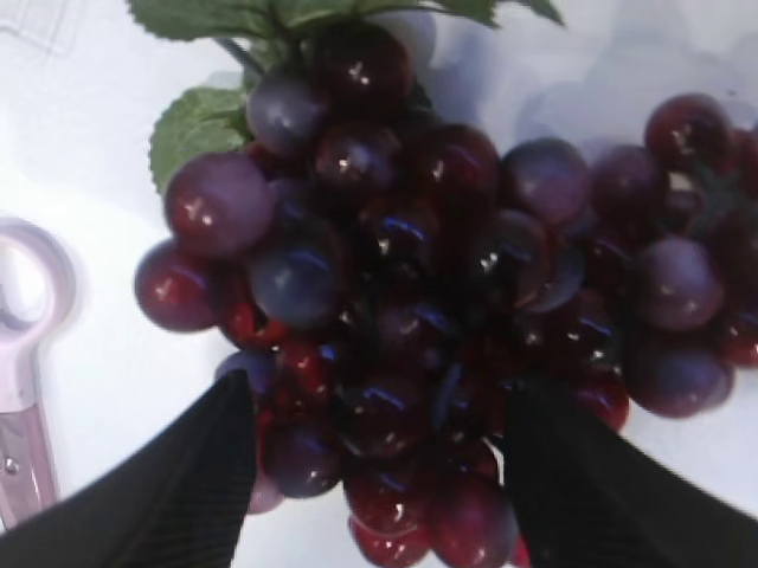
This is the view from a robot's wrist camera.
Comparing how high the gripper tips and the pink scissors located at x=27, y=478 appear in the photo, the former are higher.
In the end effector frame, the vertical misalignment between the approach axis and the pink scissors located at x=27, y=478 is 6.0 centimeters down.
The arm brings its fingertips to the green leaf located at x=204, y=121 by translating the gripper 4.3 centimeters left, 4.4 centimeters up and 5.5 centimeters forward.
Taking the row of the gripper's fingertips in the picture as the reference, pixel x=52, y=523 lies below it.
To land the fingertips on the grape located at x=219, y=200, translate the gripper 2.5 centimeters left, 4.3 centimeters up and 0.8 centimeters back.
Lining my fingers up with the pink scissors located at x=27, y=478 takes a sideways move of 10.5 centimeters left.
